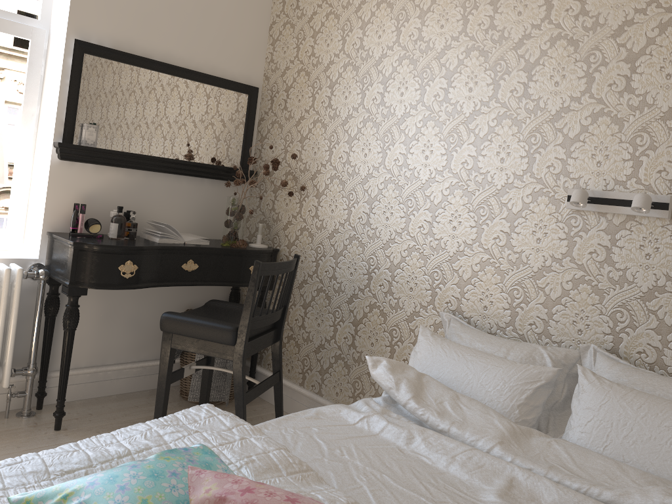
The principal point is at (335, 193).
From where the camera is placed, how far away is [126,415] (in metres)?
2.74

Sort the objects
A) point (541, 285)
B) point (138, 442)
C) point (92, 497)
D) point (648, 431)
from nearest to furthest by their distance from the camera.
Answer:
1. point (92, 497)
2. point (138, 442)
3. point (648, 431)
4. point (541, 285)

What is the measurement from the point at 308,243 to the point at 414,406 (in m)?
1.39

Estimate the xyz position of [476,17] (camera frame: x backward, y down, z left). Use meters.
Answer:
(-2.40, -0.73, -0.58)

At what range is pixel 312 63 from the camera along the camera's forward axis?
124 inches

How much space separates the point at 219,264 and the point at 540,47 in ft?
5.85

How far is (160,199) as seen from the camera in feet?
10.1

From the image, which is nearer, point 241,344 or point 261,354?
point 241,344

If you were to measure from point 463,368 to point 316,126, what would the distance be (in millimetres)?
1575

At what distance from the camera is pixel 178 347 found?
7.74 ft

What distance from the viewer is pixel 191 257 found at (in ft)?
9.22

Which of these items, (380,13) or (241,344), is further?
(380,13)

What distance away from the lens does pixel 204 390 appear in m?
2.73

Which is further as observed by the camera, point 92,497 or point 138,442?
point 138,442

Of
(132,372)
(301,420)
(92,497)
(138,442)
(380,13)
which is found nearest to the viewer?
(92,497)

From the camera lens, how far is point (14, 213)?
2824 millimetres

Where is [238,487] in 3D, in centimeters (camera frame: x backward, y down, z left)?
(-90, 46, 15)

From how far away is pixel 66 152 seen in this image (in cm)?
269

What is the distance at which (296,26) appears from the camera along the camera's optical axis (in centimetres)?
328

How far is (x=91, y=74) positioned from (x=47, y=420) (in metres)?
1.60

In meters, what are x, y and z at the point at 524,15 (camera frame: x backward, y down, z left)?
(-2.24, -0.69, -0.73)

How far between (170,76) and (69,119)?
22.8 inches

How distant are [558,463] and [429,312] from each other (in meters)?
1.00
